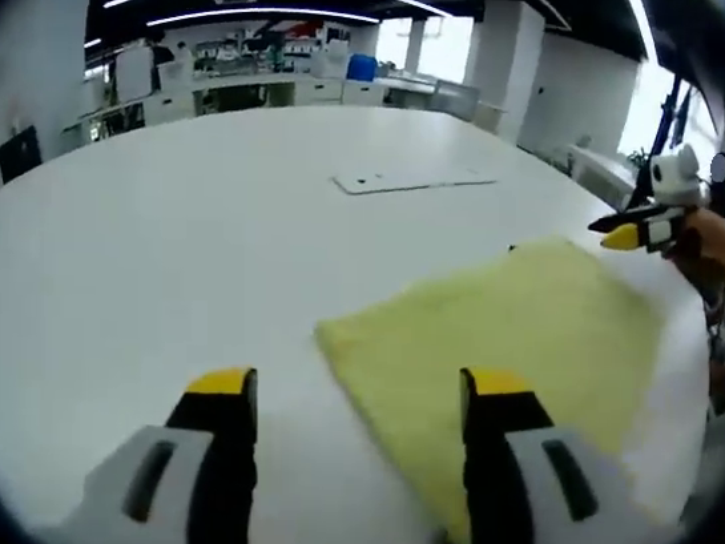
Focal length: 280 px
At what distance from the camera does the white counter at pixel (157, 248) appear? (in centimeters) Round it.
It's roughly 22 cm from the lens.
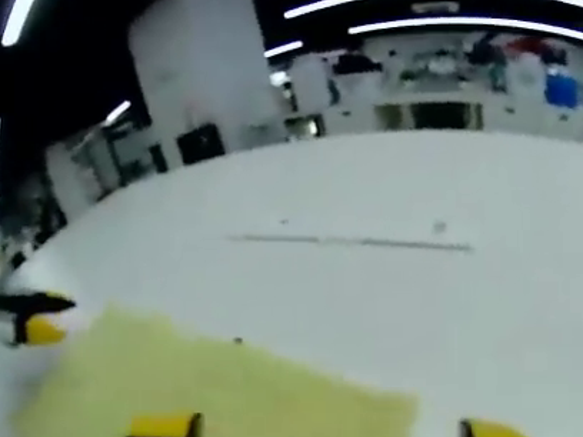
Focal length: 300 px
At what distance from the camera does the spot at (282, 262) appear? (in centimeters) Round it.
It's roughly 32 cm from the lens.
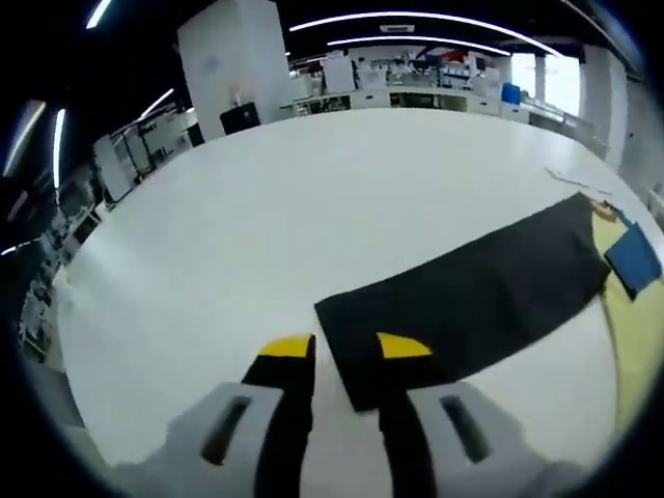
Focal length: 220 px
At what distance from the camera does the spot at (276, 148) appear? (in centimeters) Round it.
It's roughly 52 cm from the lens.
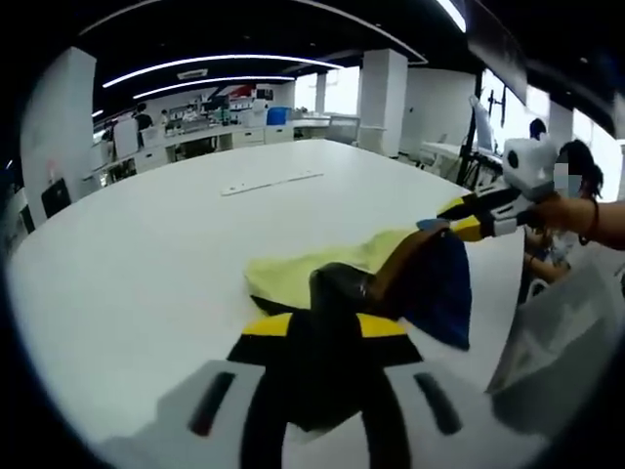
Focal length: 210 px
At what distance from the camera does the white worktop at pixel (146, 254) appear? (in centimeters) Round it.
It's roughly 26 cm from the lens.
